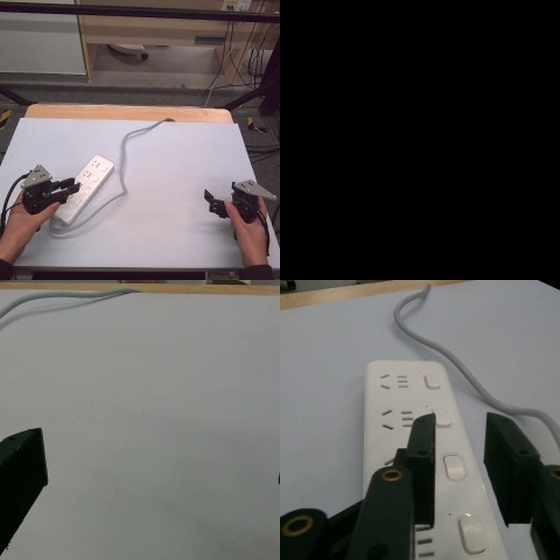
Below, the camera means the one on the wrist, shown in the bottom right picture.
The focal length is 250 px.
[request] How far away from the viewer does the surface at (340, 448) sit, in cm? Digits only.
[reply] 19.4
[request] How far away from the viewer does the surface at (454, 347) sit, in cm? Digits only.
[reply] 31.1
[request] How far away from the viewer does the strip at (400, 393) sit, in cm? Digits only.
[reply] 20.0
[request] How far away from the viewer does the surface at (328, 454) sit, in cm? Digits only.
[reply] 18.9
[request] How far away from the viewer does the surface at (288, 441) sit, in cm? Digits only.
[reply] 19.4
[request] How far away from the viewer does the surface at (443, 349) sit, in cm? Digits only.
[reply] 27.4
